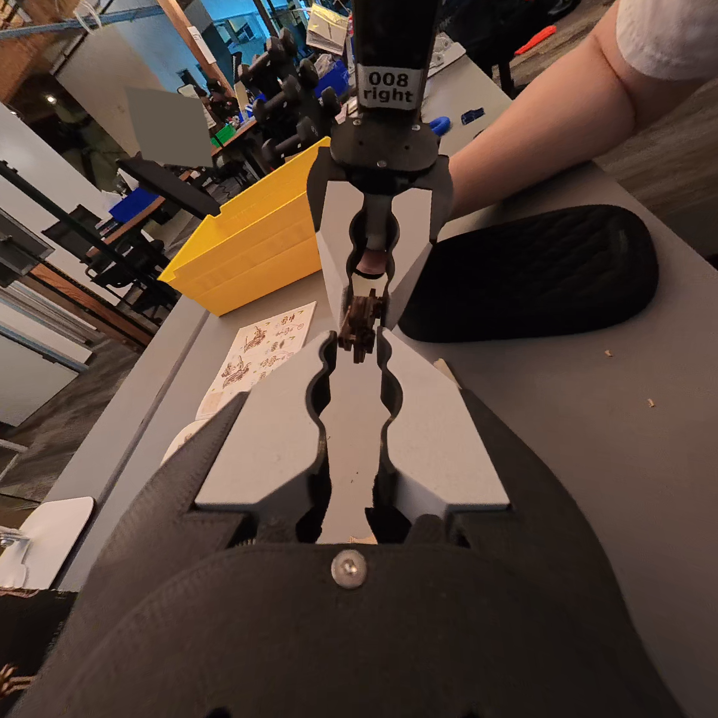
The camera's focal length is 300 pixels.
Operator: Estimate the distance from the camera to the spot at pixel (547, 439).
a: 17.4 cm
b: 40.2 cm
c: 26.5 cm
Robot: a
Operator: Tell me the distance from the viewpoint to the spot at pixel (460, 306).
a: 116.3 cm
b: 24.2 cm
c: 254.9 cm
d: 53.1 cm
Robot: b
Operator: Would you say the spot at pixel (591, 424) is behind the spot at pixel (101, 373), depth-wise, from the camera's view?
a: No
b: Yes
Robot: a
Operator: The spot at pixel (156, 36) is how far from the spot at pixel (579, 284)?
a: 115.8 cm
b: 410.2 cm
c: 218.0 cm
d: 771.9 cm
Robot: d
